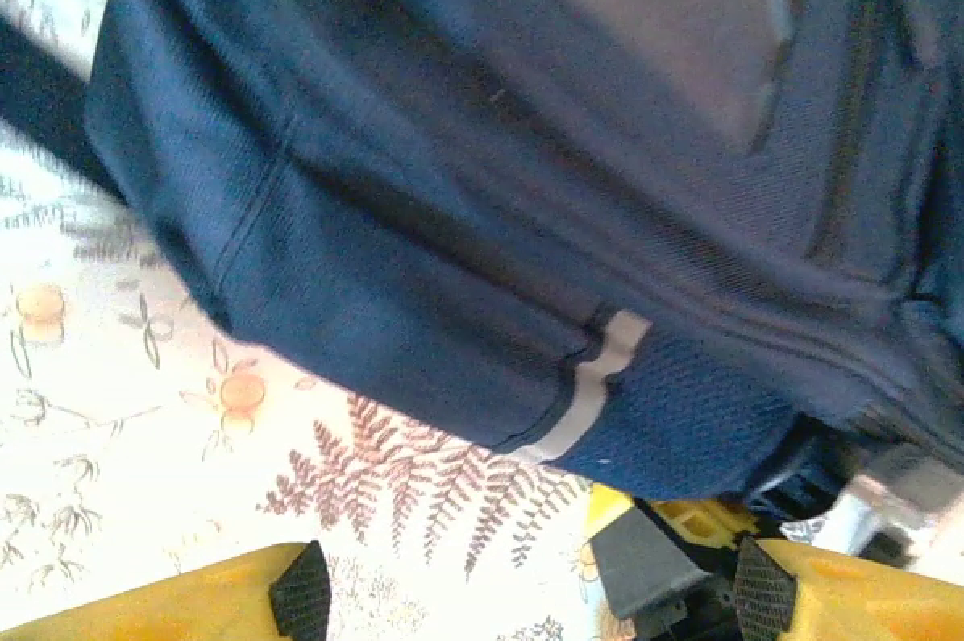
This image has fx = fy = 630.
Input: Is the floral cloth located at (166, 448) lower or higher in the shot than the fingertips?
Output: Higher.
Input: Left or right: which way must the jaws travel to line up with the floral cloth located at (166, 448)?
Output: Left.
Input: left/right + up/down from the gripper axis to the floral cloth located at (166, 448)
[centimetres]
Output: Left 10.7 centimeters, down 3.8 centimeters.
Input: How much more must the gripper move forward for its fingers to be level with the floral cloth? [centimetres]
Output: 8.2 centimeters.
